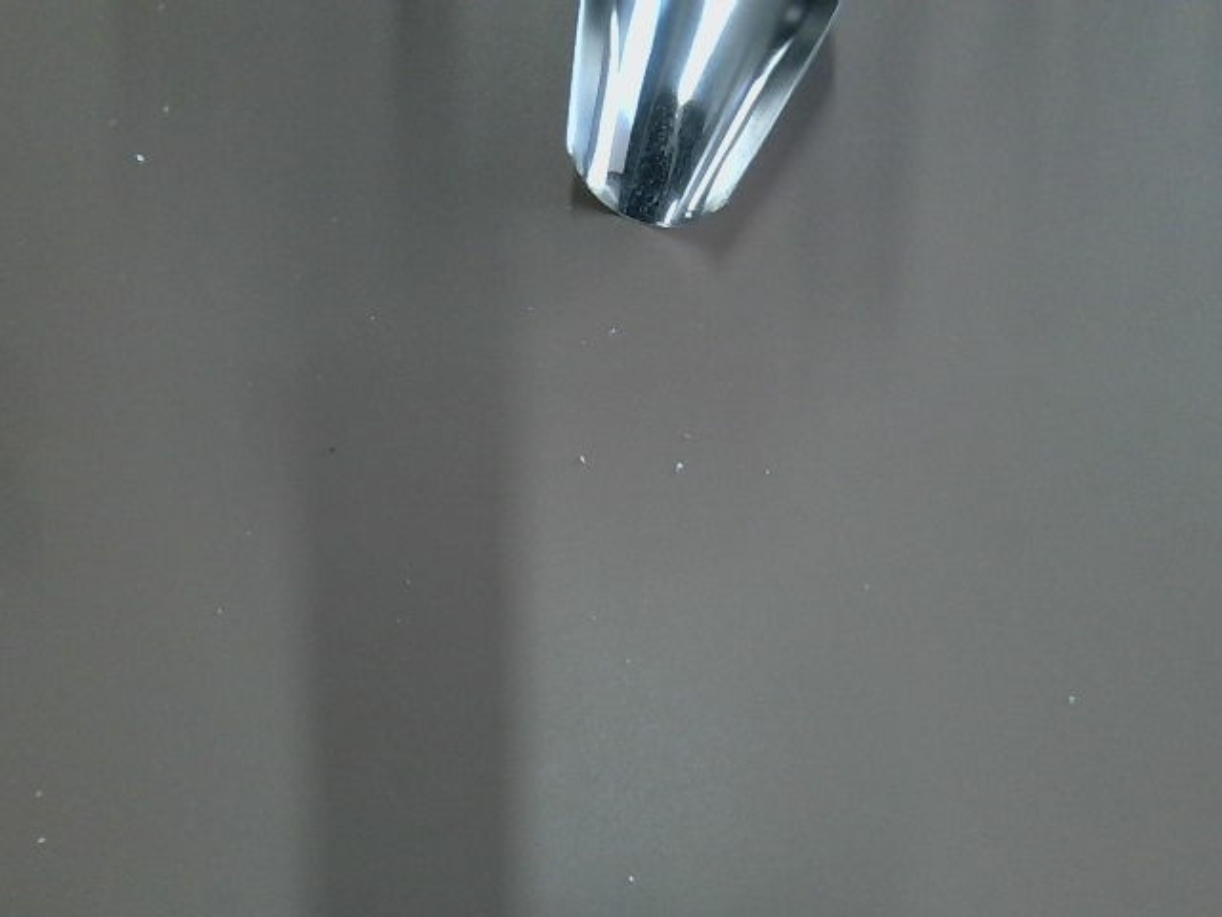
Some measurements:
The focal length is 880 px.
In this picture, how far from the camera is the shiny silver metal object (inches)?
13.4 inches
